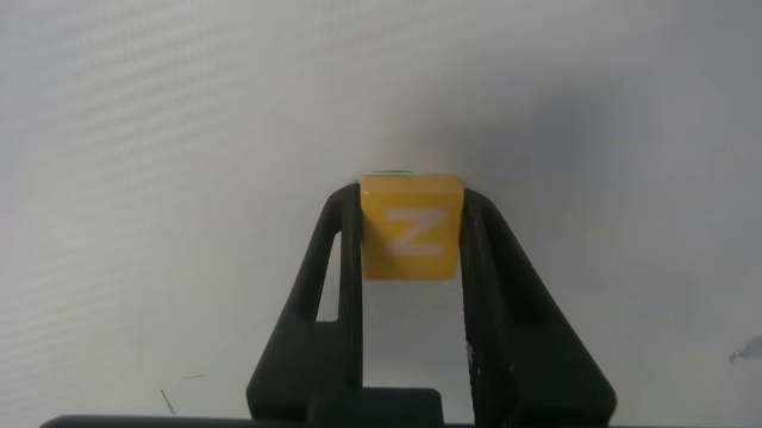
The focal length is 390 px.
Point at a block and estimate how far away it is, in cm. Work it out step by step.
Position in the image: (411, 202)
Endpoints: (412, 175), (412, 279)
Size in pixels = 279 − 175 = 104 px
Real size ≈ 3.2 cm
Distance = focal length × real size ÷ size in pixels = 390 × 3.2 ÷ 104 = 12.0 cm
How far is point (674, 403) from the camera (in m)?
0.17
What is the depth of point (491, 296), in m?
0.08
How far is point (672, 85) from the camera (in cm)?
11.2
